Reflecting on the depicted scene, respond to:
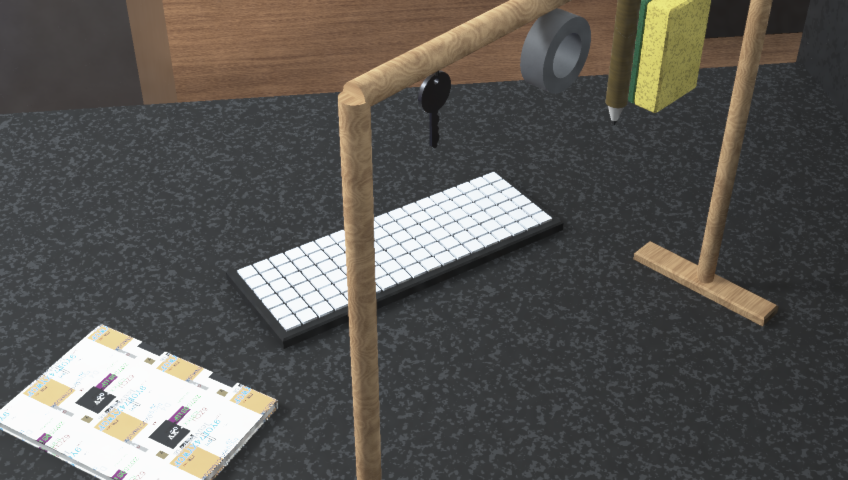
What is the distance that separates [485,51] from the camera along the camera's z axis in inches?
117.23

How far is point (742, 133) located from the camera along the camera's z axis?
1.08m

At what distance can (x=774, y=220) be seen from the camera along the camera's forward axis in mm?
1298

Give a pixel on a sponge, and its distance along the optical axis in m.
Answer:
(667, 51), 0.904 m

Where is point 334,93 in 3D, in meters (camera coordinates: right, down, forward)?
(-0.121, -0.199, 1.521)

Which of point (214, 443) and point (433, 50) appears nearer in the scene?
point (433, 50)

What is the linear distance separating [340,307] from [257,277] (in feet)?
0.33

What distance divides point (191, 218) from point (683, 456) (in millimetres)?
618

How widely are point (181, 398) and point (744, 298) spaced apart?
0.58m

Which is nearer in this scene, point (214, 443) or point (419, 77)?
point (419, 77)

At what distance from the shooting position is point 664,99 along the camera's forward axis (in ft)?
3.07

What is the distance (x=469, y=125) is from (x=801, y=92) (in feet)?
1.52

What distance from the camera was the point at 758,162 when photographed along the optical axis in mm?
1392

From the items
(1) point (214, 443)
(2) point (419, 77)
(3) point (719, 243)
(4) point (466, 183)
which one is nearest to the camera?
(2) point (419, 77)

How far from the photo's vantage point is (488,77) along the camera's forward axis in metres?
2.87

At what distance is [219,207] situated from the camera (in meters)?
1.31

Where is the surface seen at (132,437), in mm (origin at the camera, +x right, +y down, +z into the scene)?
(-264, 179, 1016)

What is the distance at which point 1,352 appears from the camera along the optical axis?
111.9 centimetres
